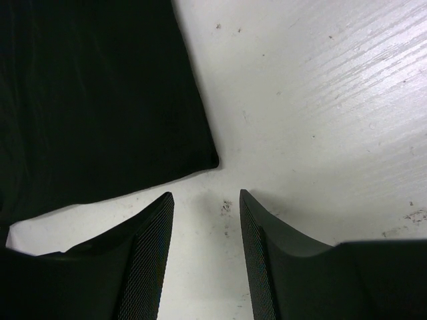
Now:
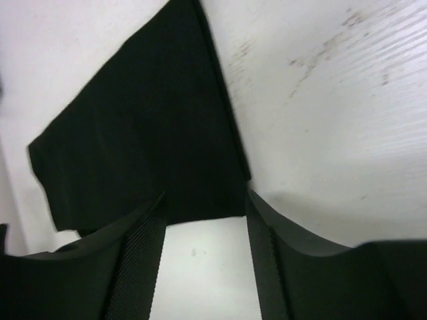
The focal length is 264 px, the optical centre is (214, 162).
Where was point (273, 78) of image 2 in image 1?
hidden
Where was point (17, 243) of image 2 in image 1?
out of view
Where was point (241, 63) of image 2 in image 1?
hidden
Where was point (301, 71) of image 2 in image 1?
hidden
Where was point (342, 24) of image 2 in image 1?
[404, 218]
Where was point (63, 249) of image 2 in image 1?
on the gripper
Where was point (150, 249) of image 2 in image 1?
on the gripper
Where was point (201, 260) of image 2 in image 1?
out of view
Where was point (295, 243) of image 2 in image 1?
on the gripper
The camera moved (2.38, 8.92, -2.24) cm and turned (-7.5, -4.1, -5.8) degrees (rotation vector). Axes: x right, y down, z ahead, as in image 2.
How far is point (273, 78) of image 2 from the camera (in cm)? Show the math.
Same point in image 1: hidden, so can't triangulate
Depth by eye ≈ 16.2 cm
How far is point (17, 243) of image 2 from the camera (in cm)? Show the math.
Same point in image 1: out of view, so can't triangulate
Depth by eye ≈ 69.3 cm
